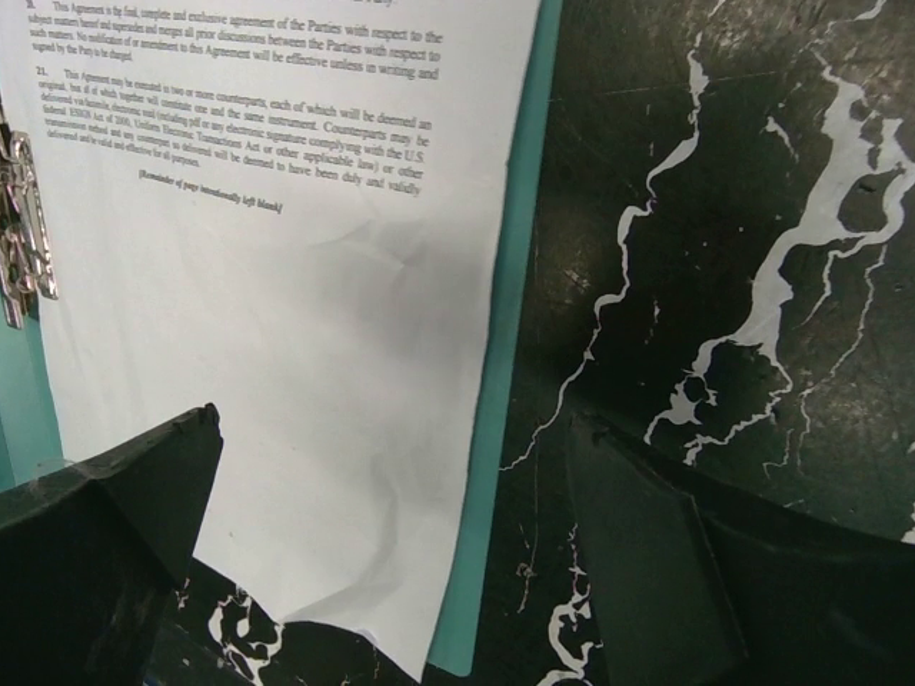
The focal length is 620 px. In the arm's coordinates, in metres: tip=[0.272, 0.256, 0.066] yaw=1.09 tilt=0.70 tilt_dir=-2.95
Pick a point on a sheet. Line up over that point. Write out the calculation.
Sheet: pixel (273, 135)
Going straight down, the gripper lands at: (467, 357)
Offset right in the picture ≈ -0.063 m
Offset up in the picture ≈ 0.065 m
Picture right, in the arm's axes = (cos(yaw), sin(yaw)) = (cos(1.09), sin(1.09)) = (0.462, 0.887)
Picture up, in the arm's axes = (-sin(yaw), cos(yaw)) = (-0.887, 0.462)
Move = offset right × picture right + offset up × picture up = -0.063 × (0.462, 0.887) + 0.065 × (-0.887, 0.462) = (-0.087, -0.026) m
Target = tip + move = (0.272, 0.256) + (-0.087, -0.026) = (0.185, 0.230) m
Distance to move = √((-0.087)² + (-0.026)²) = 0.091 m
Lined up before the move (within 0.02 m)? 0.091 ≥ 0.02, so no
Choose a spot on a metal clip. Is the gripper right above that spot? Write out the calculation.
Metal clip: pixel (0, 146)
Going straight down, the gripper lands at: (467, 357)
Offset right in the picture ≈ -0.205 m
Offset up in the picture ≈ 0.061 m
Picture right, in the arm's axes = (cos(yaw), sin(yaw)) = (cos(1.09), sin(1.09)) = (0.462, 0.887)
Picture up, in the arm's axes = (-sin(yaw), cos(yaw)) = (-0.887, 0.462)
Move = offset right × picture right + offset up × picture up = -0.205 × (0.462, 0.887) + 0.061 × (-0.887, 0.462) = (-0.149, -0.154) m
Target = tip + move = (0.272, 0.256) + (-0.149, -0.154) = (0.123, 0.102) m
Distance to move = √((-0.149)² + (-0.154)²) = 0.214 m
Lined up (within 0.02 m)? 0.214 ≥ 0.02, so no
